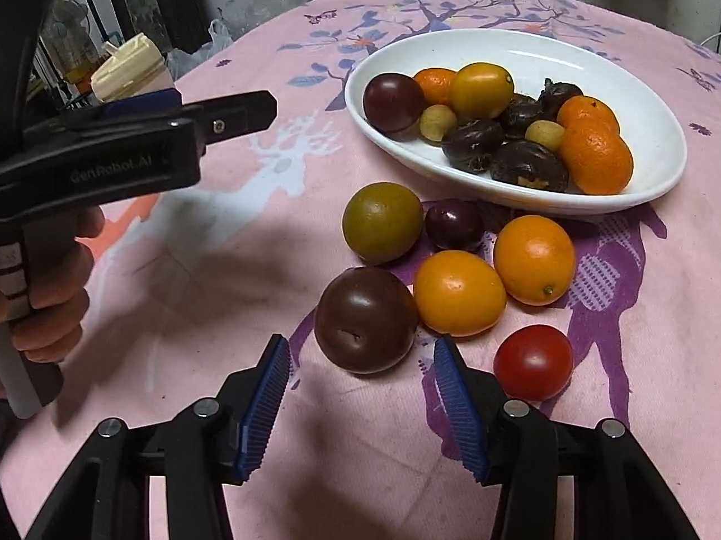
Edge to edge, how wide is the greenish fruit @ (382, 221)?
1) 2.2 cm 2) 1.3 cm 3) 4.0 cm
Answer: 3
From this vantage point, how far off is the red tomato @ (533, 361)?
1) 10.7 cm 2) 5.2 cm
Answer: 1
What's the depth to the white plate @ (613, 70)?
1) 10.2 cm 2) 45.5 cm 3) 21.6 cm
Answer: 3
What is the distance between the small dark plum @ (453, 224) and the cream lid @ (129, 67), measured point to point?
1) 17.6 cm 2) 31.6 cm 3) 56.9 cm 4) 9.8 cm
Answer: 2
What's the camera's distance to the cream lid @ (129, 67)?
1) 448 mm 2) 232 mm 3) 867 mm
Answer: 2
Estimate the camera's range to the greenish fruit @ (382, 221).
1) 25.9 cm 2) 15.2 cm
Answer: 2
